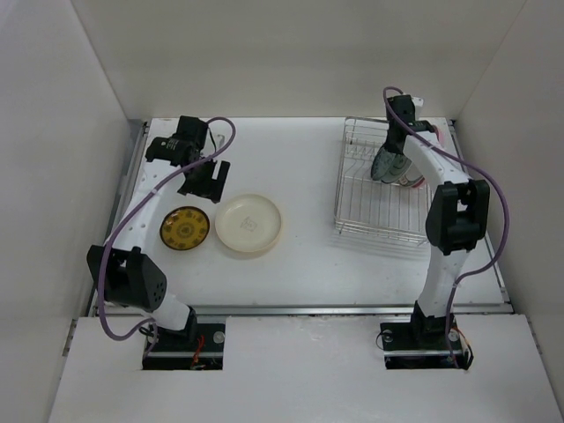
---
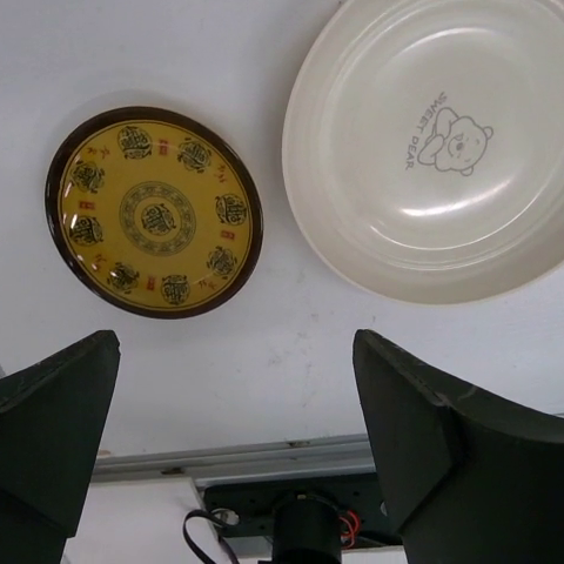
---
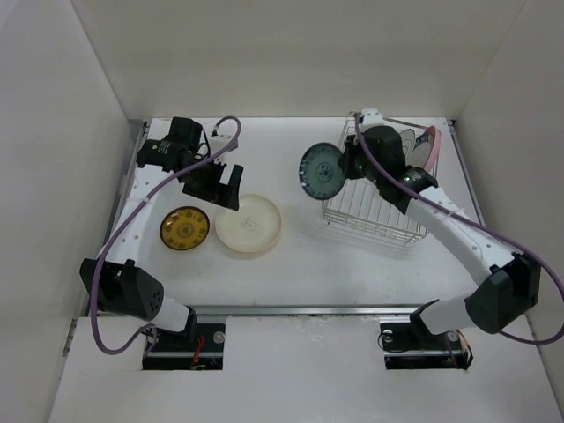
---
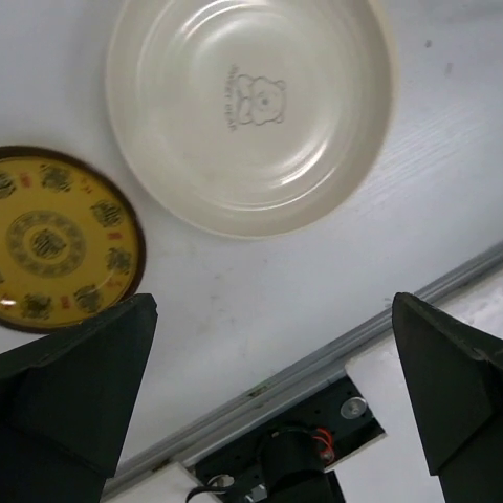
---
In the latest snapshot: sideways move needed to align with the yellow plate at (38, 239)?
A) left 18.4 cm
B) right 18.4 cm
A)
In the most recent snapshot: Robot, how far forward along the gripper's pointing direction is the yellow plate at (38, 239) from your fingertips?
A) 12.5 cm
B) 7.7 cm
A)
